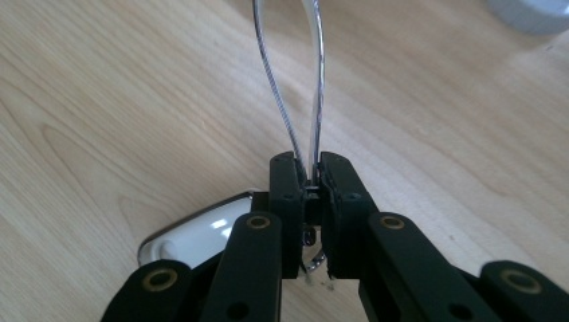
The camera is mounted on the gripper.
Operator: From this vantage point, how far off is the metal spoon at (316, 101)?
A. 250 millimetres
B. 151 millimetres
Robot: B
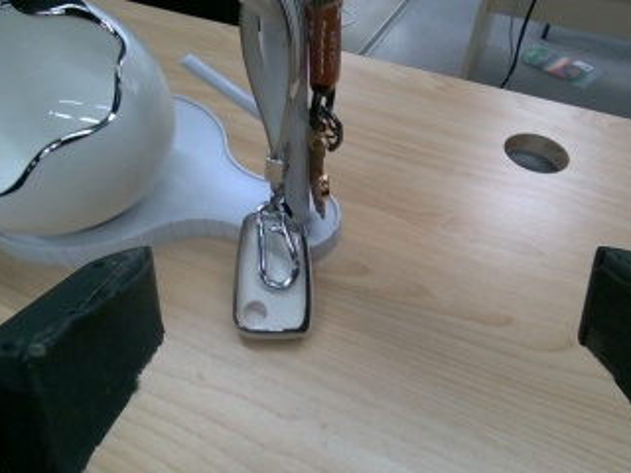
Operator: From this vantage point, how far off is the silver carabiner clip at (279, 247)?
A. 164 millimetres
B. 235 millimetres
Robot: B
